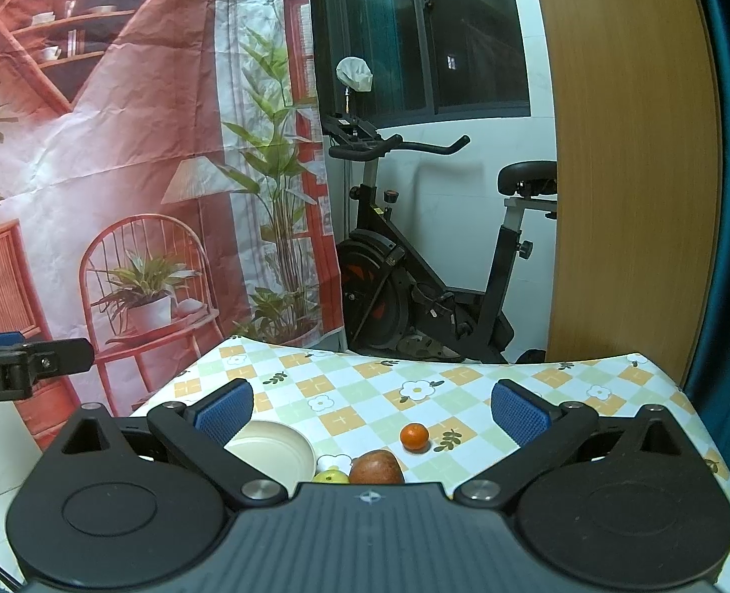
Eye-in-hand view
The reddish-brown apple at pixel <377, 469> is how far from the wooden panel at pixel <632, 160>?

0.596 m

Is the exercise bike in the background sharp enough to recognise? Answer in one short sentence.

Yes, its handlebars, seat and frame can be made out clearly.

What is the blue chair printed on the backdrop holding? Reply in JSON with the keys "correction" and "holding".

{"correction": "the printed chair is red, not blue", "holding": "a leafy plant in a pale pot"}

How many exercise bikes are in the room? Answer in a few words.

Just one

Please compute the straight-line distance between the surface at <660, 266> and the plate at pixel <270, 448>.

0.677 m

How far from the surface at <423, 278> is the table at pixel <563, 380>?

0.773 m

